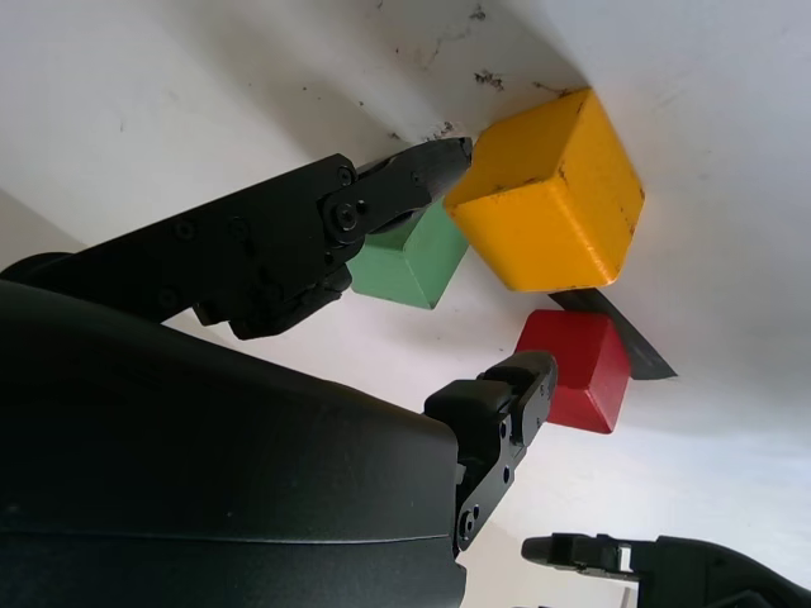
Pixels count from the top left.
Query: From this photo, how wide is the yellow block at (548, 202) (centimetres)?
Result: 6.3 cm.
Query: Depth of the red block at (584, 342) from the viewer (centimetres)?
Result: 25.4 cm.
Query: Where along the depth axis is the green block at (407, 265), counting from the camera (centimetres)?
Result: 21.5 cm.
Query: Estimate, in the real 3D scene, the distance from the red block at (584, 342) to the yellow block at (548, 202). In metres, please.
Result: 0.125 m.
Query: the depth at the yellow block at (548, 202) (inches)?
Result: 5.9 in.
